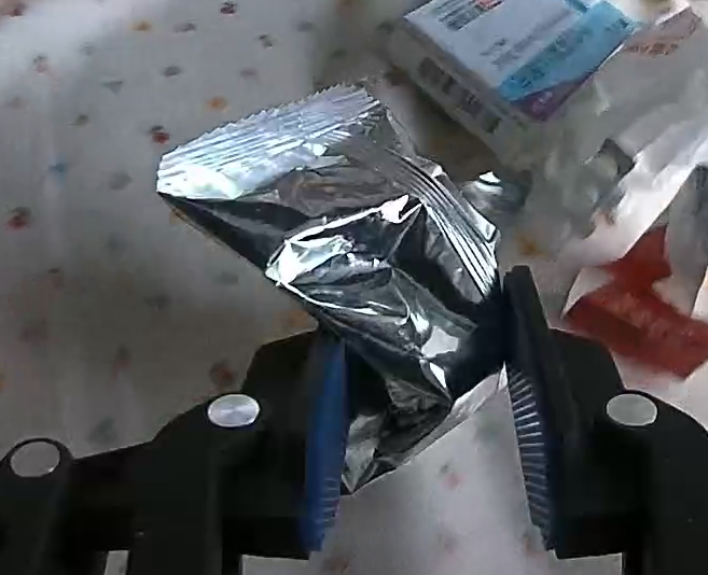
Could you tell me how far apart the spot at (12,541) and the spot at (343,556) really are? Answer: 10.9cm
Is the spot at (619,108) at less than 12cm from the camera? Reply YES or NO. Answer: NO
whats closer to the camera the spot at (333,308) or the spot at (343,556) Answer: the spot at (333,308)
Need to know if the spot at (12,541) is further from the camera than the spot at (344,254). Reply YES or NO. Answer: NO
